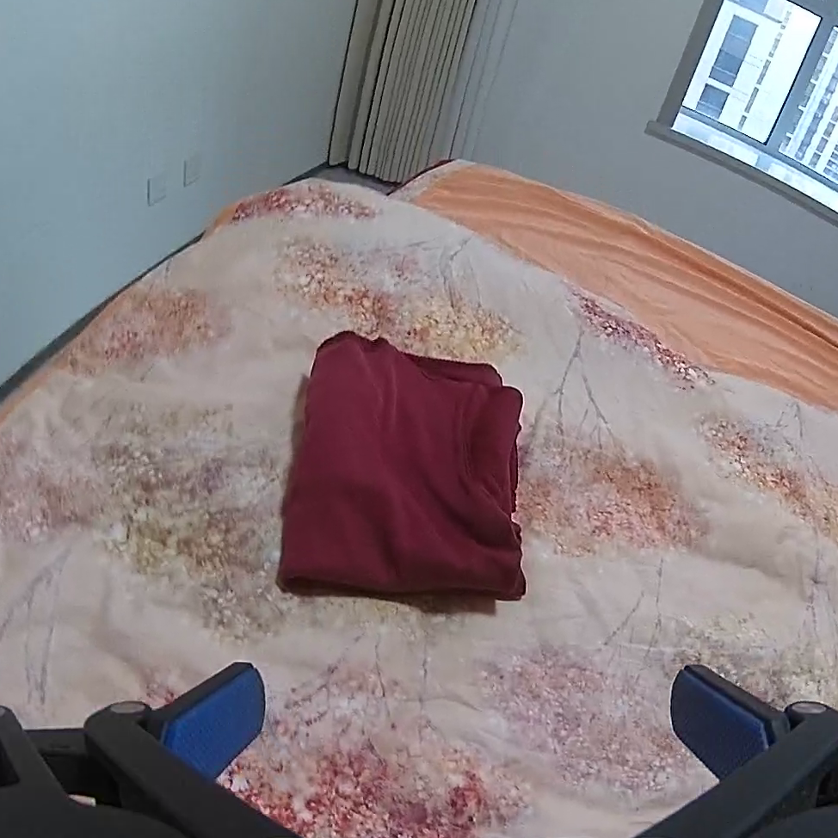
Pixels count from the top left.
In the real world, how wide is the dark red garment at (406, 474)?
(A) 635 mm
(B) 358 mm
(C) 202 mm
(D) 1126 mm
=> (C) 202 mm
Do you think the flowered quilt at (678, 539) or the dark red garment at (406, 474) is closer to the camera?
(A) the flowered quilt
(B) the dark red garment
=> (B) the dark red garment
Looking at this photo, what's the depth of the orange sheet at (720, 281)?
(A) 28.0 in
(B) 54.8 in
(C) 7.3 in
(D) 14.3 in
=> (B) 54.8 in
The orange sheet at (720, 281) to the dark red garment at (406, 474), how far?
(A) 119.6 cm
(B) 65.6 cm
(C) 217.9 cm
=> (A) 119.6 cm
